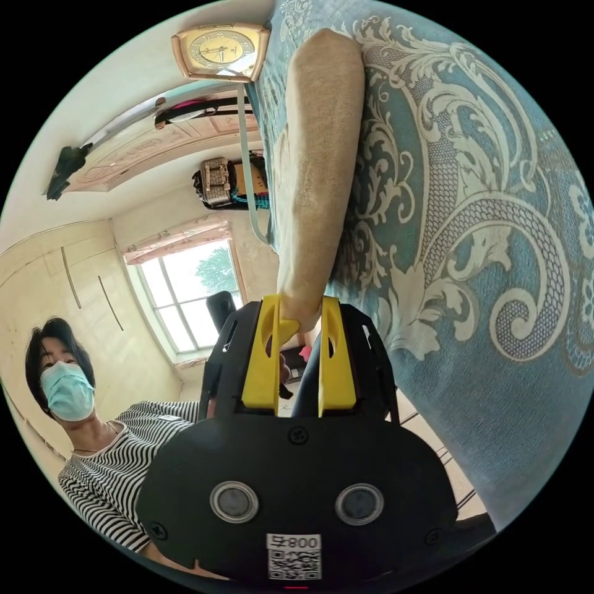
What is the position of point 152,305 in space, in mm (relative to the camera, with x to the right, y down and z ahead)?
(-2923, 79, 2736)

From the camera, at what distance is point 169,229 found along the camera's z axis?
202.8cm

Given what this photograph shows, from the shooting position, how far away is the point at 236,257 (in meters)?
2.55

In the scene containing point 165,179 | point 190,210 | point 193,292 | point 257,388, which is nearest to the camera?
point 257,388

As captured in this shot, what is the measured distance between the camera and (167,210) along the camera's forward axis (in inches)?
75.12

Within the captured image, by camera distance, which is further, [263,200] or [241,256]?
[241,256]

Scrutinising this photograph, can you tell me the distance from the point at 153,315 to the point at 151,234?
1.69 meters

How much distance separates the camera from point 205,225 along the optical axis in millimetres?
2099

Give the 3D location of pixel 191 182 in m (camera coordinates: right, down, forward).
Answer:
(-1.467, -1.619, 1.766)

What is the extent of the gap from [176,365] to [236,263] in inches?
103.46

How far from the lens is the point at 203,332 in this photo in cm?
323.6

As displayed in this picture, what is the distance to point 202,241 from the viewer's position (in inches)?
88.13

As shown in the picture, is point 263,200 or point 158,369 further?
point 158,369

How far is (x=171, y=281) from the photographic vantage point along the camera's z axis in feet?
8.55

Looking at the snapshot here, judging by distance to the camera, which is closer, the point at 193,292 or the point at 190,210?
the point at 190,210

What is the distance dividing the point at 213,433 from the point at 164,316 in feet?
12.90

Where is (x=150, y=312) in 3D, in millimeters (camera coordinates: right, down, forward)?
(-2958, 213, 2693)

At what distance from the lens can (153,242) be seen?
2.01 metres

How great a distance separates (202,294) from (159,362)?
1.77m

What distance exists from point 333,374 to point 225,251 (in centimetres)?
288.6

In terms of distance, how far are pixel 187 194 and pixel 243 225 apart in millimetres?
969

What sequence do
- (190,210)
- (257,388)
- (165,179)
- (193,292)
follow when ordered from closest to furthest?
1. (257,388)
2. (165,179)
3. (190,210)
4. (193,292)

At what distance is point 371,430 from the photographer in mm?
44
